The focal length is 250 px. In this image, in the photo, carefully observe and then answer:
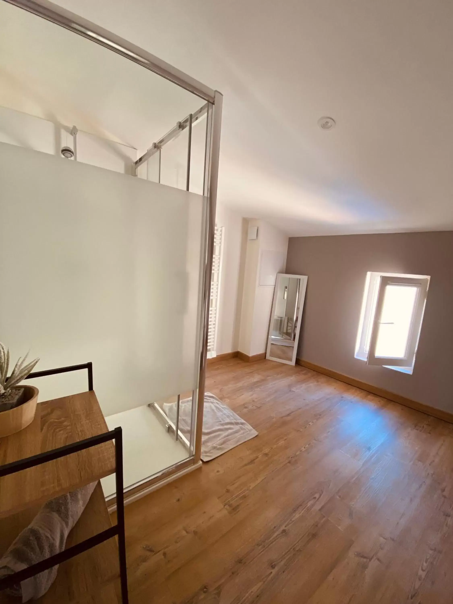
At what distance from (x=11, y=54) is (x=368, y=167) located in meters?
2.21

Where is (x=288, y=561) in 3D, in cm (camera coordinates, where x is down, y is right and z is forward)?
(131, 32, 125)

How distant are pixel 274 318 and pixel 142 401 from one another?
2.80 m

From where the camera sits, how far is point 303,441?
2.12m

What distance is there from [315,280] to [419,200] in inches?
67.2

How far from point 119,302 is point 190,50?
1.30 m

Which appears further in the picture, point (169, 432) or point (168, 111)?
point (169, 432)

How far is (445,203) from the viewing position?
1.97 meters

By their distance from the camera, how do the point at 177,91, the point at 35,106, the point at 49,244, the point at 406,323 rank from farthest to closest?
the point at 406,323 > the point at 35,106 > the point at 177,91 > the point at 49,244

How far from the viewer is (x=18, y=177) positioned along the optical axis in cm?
96

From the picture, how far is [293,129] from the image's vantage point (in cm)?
154

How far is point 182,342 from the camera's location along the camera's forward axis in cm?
156

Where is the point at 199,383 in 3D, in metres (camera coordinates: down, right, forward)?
(0.56, -0.19, 1.68)

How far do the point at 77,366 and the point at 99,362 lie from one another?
166 millimetres

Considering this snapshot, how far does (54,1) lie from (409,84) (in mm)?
1634

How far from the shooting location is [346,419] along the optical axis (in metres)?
2.49

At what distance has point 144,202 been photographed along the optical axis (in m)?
1.27

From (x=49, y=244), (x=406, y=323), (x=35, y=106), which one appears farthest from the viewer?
(x=406, y=323)

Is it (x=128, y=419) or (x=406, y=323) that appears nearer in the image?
(x=128, y=419)

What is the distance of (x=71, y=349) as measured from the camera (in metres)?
1.18

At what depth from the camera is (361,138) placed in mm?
1484

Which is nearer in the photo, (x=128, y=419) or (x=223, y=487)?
(x=223, y=487)

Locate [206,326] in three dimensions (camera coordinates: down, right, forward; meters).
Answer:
(0.16, -0.14, 1.65)
